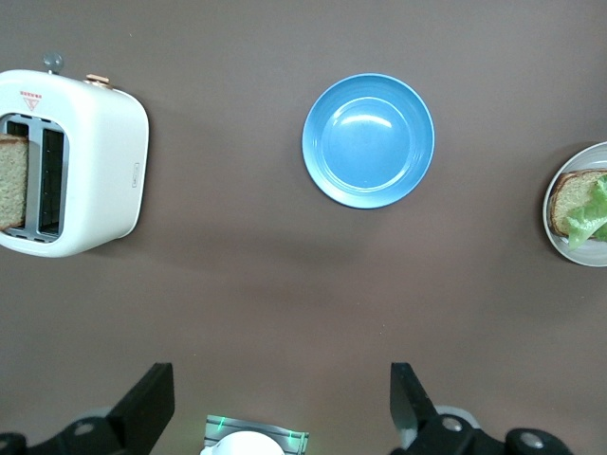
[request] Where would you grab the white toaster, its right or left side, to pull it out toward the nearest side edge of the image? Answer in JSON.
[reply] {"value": "left"}
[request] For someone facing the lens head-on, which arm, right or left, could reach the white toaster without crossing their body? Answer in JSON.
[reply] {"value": "right"}
